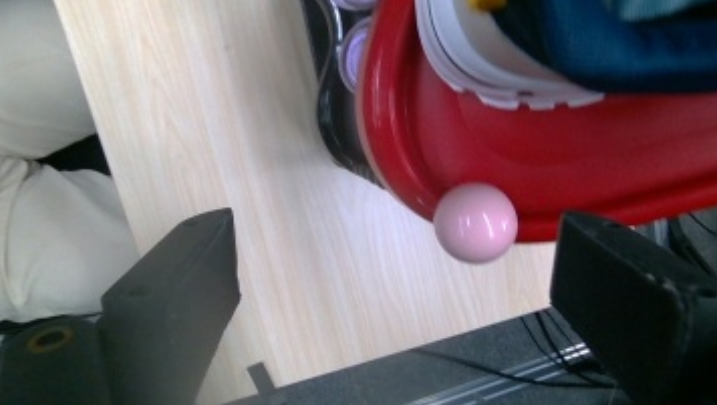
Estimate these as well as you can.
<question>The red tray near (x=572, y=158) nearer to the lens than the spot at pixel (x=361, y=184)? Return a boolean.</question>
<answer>true</answer>
